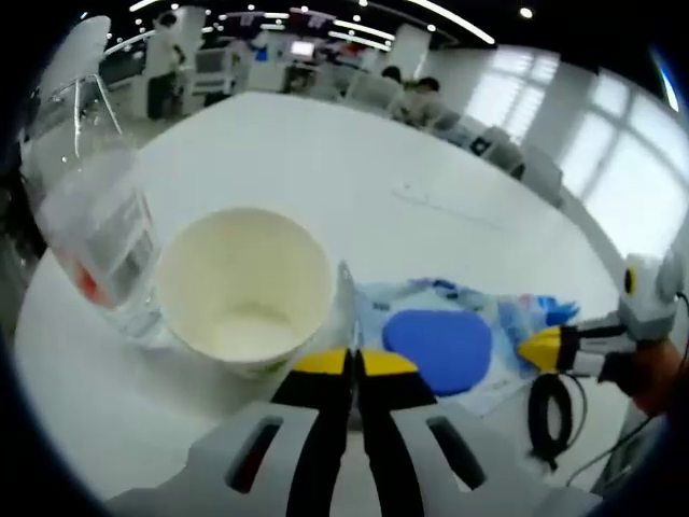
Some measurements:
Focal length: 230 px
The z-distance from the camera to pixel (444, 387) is 0.131 metres.
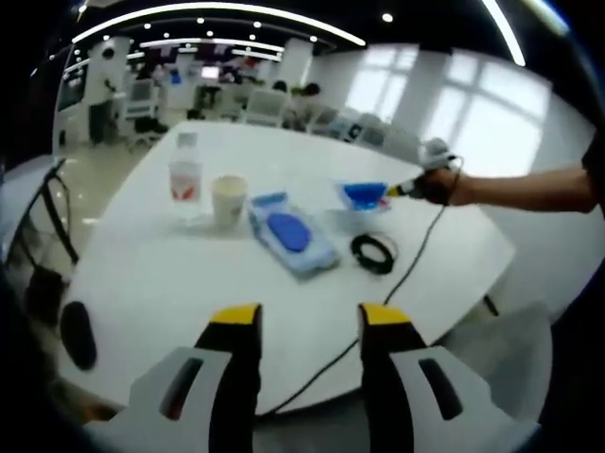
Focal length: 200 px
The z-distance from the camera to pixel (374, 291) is 0.337 metres.
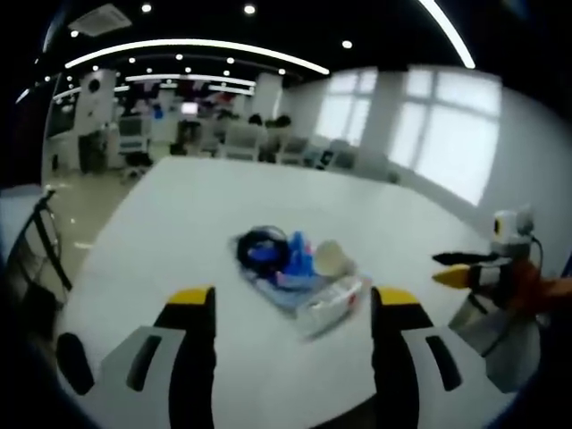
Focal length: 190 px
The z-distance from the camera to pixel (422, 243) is 0.641 metres.
